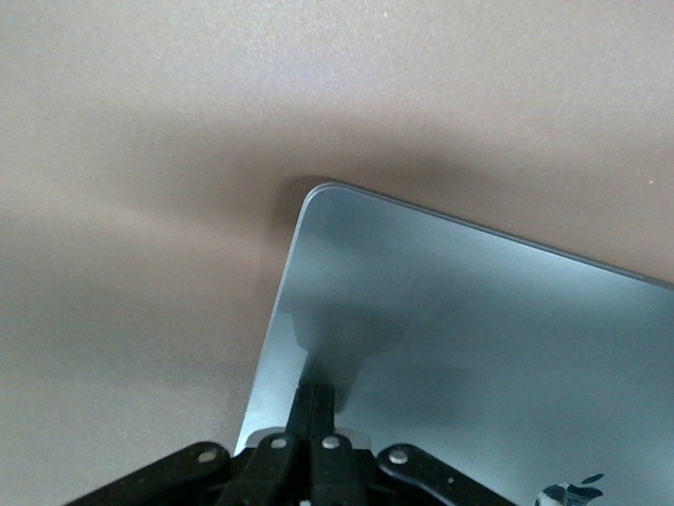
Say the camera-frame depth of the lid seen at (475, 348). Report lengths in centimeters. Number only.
15.6
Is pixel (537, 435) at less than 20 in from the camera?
yes
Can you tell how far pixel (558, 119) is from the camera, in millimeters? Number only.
129
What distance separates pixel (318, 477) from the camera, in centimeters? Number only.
9.5
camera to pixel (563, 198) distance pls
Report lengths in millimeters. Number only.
140
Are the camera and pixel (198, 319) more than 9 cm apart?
yes
